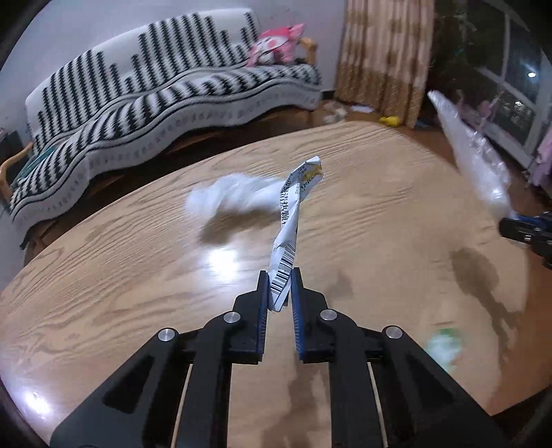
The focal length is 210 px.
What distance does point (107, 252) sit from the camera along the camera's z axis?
0.223 m

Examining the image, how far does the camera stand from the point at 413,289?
185mm

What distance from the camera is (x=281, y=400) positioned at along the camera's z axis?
128 millimetres

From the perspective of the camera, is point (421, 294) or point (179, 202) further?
point (179, 202)

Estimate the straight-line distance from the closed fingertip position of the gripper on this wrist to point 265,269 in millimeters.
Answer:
81

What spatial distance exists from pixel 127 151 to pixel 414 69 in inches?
81.46

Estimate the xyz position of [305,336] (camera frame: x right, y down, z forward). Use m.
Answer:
(0.010, 0.040, 0.068)

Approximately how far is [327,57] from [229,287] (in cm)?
221.0

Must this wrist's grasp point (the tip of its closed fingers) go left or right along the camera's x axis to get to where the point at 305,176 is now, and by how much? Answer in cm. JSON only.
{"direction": "right", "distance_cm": 2.2}

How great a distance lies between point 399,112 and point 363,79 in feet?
1.589

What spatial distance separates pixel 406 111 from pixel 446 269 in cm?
191.4

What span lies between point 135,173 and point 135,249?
61.2 cm

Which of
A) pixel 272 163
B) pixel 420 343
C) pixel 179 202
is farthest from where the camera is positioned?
pixel 272 163

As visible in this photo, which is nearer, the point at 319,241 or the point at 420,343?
the point at 420,343

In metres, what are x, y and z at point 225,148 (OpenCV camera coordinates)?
(-0.216, -0.317, 0.833)

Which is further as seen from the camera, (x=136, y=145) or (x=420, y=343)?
(x=136, y=145)

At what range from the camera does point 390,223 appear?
244 millimetres

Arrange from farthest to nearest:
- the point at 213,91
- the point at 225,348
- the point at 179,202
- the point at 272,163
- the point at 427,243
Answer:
1. the point at 213,91
2. the point at 272,163
3. the point at 179,202
4. the point at 427,243
5. the point at 225,348

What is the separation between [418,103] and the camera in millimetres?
1324

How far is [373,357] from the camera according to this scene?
61 mm

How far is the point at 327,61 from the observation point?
158.7 cm

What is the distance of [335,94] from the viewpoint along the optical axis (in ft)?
6.031

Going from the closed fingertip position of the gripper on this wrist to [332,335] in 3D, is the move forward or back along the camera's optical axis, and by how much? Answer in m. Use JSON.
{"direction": "back", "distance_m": 0.063}

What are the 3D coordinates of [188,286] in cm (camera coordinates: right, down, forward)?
(-9.1, 6.4, 19.8)

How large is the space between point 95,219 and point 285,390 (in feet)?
1.226

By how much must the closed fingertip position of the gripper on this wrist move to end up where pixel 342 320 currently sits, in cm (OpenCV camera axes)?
(2.5, 0.2, -5.8)

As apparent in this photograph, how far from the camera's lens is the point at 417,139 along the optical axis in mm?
1388
